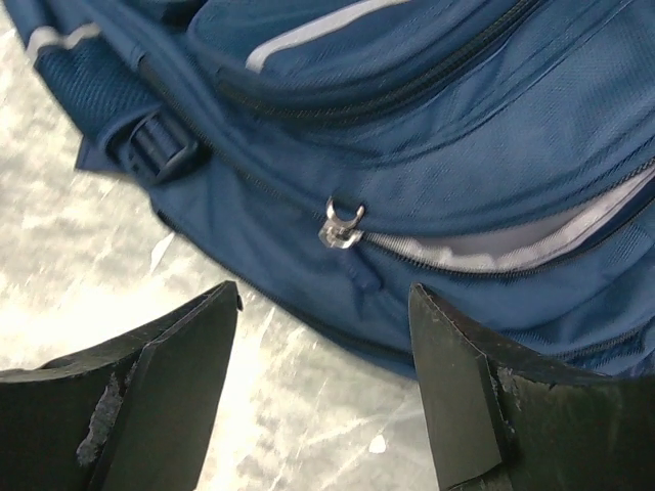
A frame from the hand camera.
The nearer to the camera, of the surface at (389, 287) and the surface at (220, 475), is the surface at (389, 287).
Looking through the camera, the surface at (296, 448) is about 23.5 cm away.
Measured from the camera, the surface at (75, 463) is 6.3 cm away.
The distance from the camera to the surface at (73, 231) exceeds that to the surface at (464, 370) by 17.0 cm.
